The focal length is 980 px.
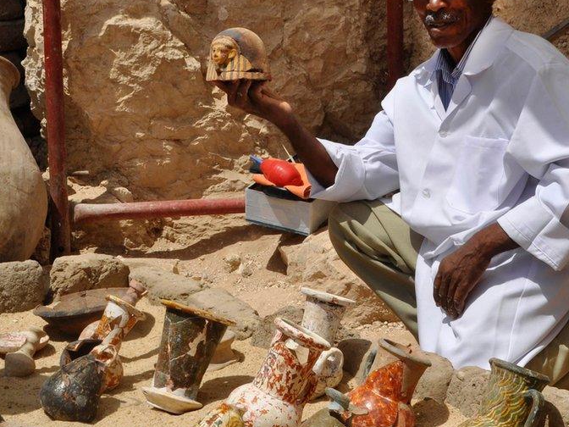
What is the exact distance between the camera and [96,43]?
6214mm

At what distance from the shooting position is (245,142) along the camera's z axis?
20.9ft

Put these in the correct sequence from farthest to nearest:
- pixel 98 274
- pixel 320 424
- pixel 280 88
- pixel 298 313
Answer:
pixel 280 88
pixel 98 274
pixel 298 313
pixel 320 424

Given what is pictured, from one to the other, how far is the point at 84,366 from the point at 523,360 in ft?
5.37

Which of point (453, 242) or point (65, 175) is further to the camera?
point (65, 175)

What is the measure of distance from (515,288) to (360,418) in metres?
0.81

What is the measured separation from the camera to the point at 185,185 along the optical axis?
6.47 metres

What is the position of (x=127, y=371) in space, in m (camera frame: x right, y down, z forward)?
(-0.67, 0.67, 4.22)

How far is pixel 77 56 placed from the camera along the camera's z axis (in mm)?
6228

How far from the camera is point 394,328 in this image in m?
4.94

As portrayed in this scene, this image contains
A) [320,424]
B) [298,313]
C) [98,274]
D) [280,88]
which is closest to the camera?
[320,424]

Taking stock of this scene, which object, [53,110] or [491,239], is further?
[53,110]

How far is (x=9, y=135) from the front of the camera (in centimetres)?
579

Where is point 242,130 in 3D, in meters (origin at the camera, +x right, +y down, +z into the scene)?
(-0.27, -0.54, 6.35)

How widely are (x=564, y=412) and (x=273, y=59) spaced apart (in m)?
3.45

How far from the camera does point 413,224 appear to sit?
13.1 feet

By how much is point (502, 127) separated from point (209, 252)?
284 cm

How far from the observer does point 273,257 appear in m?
5.96

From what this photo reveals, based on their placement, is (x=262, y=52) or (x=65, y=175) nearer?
(x=262, y=52)

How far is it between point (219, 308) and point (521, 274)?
1.57 m

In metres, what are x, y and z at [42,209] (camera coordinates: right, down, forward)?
(-1.41, -0.02, 5.74)

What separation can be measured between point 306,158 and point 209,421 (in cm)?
149

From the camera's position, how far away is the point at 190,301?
4.80 meters
